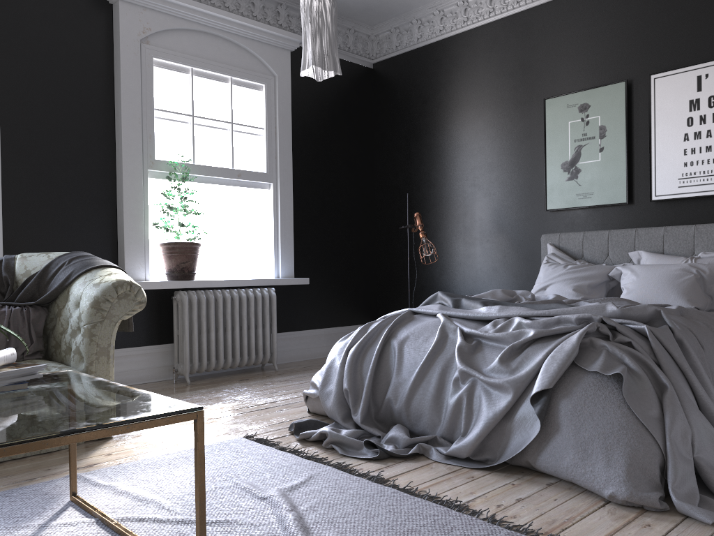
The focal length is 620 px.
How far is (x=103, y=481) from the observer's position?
9.41ft

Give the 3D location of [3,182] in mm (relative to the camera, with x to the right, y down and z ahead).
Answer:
(-2734, -755, 4776)

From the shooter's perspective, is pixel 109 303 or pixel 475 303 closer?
pixel 109 303

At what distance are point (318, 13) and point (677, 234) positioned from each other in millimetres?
3651

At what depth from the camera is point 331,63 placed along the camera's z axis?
2749 millimetres

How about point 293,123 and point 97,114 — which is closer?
point 97,114

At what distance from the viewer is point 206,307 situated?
5577 millimetres

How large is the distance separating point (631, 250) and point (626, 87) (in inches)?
55.8

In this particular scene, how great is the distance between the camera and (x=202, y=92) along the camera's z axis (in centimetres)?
589

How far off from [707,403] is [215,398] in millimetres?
3366

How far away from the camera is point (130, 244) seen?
5.33 metres

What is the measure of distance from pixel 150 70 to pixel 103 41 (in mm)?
430

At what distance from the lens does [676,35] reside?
16.8 ft

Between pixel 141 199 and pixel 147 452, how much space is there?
8.92ft

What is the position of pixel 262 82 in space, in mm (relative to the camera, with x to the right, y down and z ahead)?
(-968, -2031, 6335)

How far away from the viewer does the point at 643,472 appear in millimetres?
2511

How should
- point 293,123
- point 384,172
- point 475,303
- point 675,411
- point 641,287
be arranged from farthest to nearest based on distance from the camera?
point 384,172 → point 293,123 → point 641,287 → point 475,303 → point 675,411

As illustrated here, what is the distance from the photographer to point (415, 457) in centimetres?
321

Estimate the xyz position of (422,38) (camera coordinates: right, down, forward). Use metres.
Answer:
(0.75, -2.73, 7.00)

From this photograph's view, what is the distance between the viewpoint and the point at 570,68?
578 cm

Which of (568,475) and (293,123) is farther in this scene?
(293,123)

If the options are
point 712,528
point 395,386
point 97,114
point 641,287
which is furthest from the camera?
point 97,114

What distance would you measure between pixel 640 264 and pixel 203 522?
13.4ft
